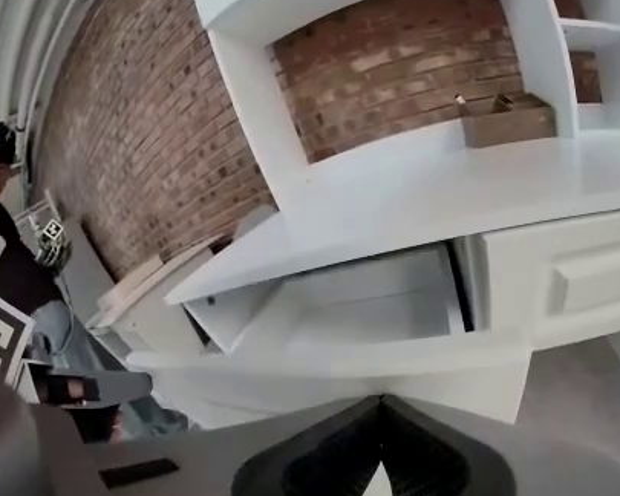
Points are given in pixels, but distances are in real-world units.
The segment joining the point at x=440, y=155 and the point at x=571, y=316 has a length of 52.7 centimeters.
The range from the camera to the point at x=316, y=161 is 83.2 centimeters.
In this photo, of the point at x=325, y=181 and the point at x=391, y=153, the more distant one is the point at x=325, y=181.
The point at x=259, y=115 appears at a camera distance of 59.9 centimeters.
